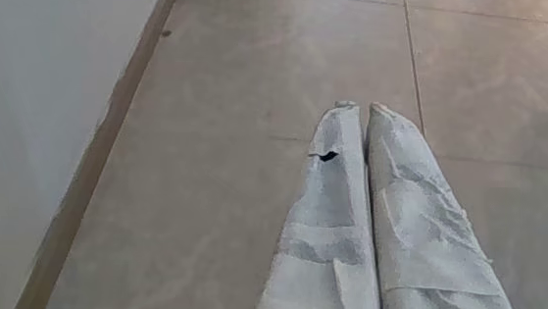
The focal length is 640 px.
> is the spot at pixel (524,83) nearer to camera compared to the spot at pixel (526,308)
no
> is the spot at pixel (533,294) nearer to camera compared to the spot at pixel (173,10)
yes
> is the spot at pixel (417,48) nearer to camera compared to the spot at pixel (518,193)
no
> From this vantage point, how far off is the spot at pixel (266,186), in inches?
45.3 in
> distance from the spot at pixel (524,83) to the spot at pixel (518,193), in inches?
15.3 in
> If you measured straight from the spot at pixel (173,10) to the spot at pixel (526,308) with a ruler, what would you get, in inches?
42.2 in
